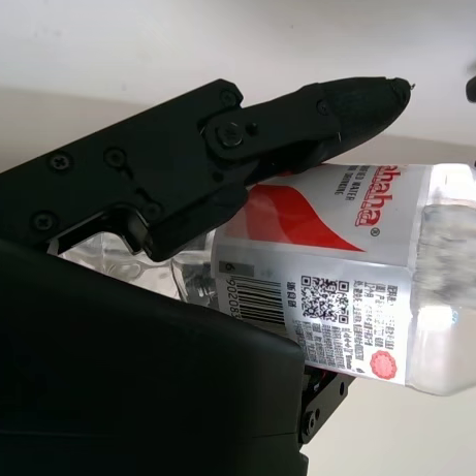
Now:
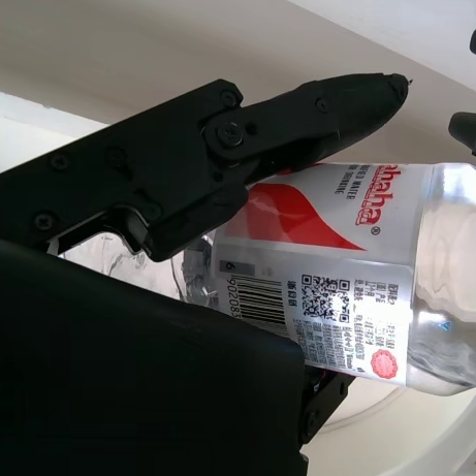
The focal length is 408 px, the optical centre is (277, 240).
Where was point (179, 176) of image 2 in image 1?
moved
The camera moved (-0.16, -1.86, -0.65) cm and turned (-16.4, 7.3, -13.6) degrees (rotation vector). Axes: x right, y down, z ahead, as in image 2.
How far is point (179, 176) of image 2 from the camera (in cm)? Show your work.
Match in image 1: it moved, so can't triangulate
Estimated depth ≈ 8.2 cm
